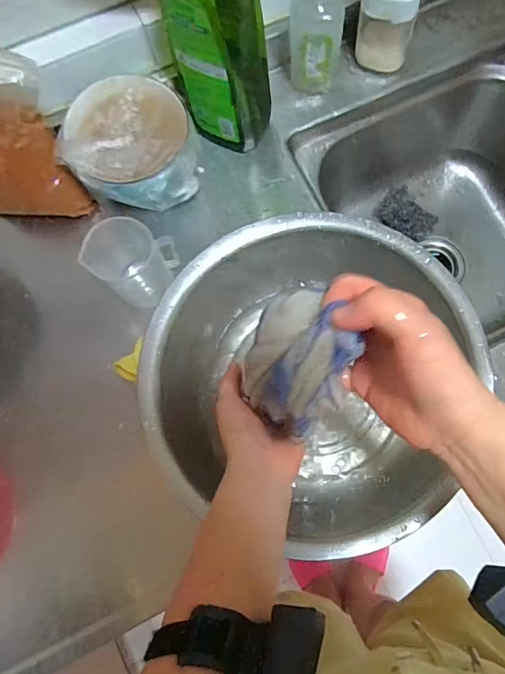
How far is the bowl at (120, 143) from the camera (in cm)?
52.1
